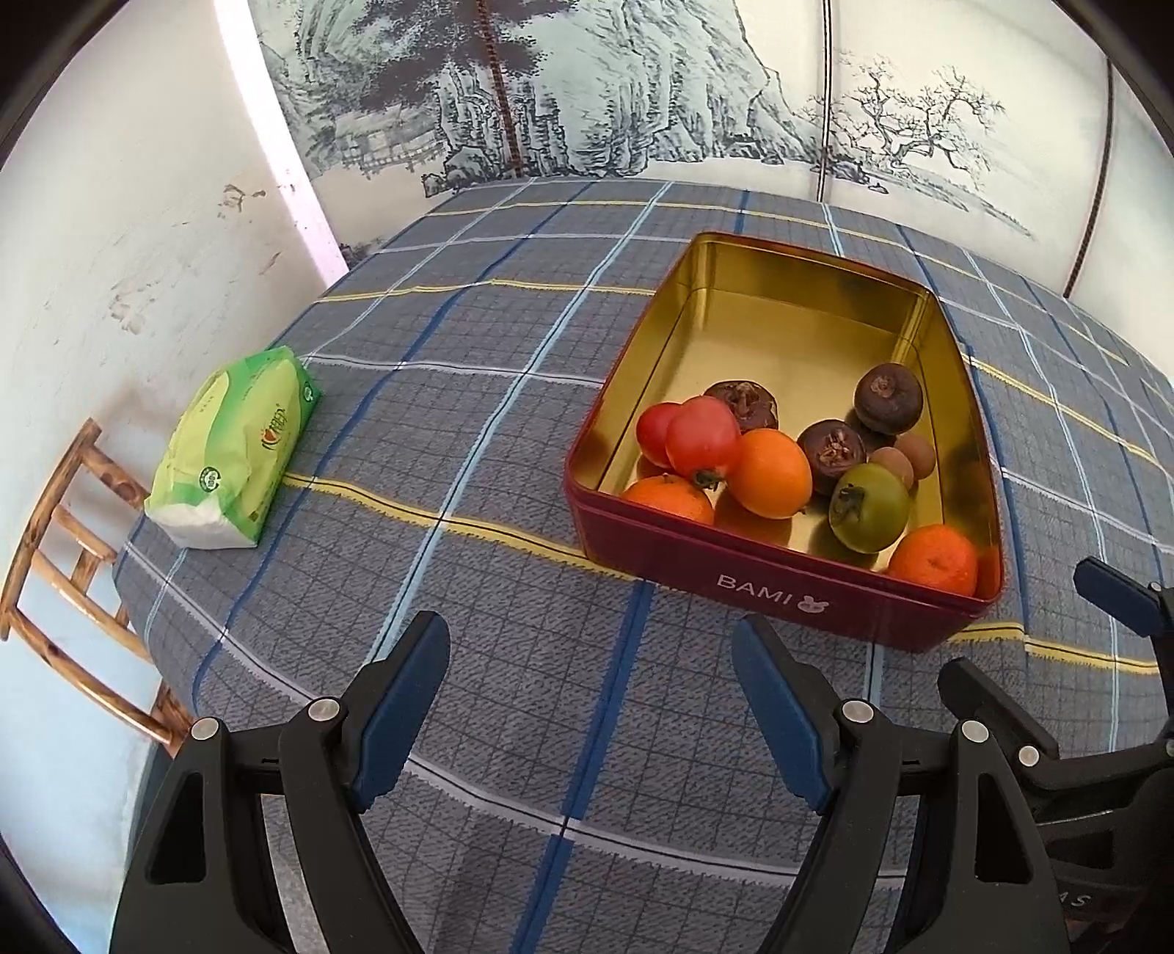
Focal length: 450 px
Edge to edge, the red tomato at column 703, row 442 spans 3.0cm.
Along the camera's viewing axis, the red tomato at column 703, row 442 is 16.5cm out.
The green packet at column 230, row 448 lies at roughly 20.3cm from the camera.
